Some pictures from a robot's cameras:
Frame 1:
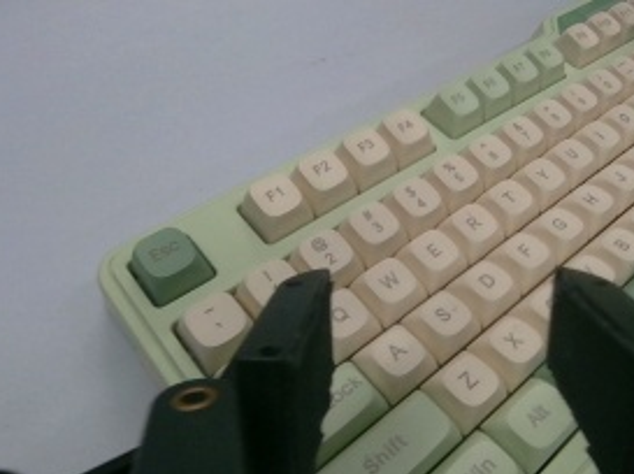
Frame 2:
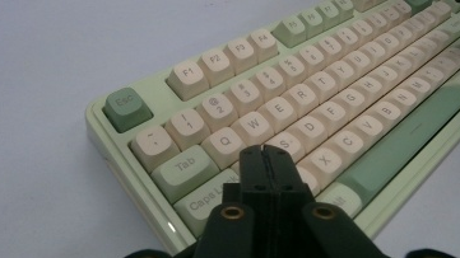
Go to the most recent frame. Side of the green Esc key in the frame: left.
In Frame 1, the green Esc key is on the left.
